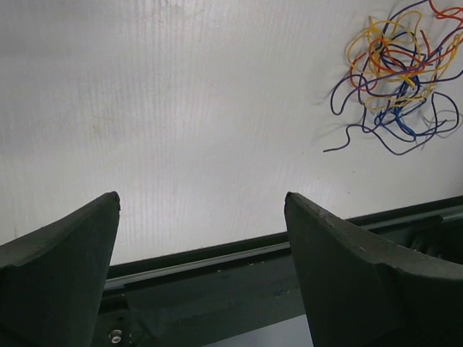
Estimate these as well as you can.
<question>What's the forward offset of the black rail at <211, 259> from the fingertips along the tool axis in centimeters? Digits only.</question>
<answer>6.2</answer>
<question>What is the distance that the fingertips are from the knot at <400, 62> in centimeters? Digits only.</question>
<answer>26.5</answer>
<question>Compute the lateral displacement of the black rail at <211, 259> from the center of the fingertips. Use centimeters. Digits only. Positive means right.</question>
<answer>+0.9</answer>
